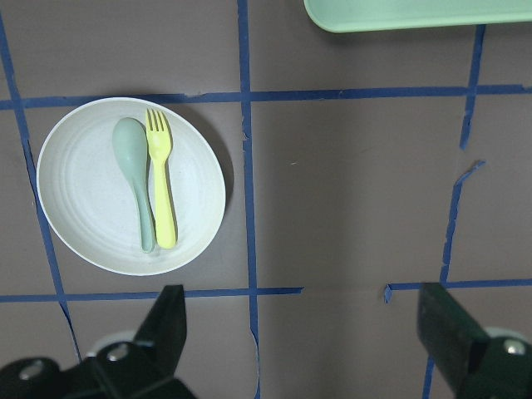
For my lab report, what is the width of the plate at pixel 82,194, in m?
0.196 m
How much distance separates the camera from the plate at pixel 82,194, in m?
0.436 m
